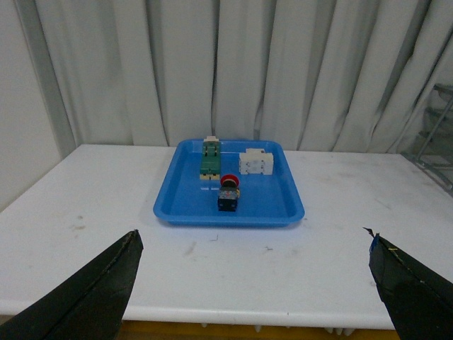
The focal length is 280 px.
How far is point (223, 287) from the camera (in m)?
0.387
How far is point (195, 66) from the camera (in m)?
0.625
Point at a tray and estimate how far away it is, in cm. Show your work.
Location: (177, 205)
Edges: (163, 181), (295, 184)
Size in pixels = sqrt((295 - 163)^2 + (184 - 181)^2) = 132 px
Physical size ≈ 25.9 cm
Depth = focal length * physical size / size in pixels = 280 * 25.9 / 132 = 54.9 cm
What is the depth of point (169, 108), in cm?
68.4
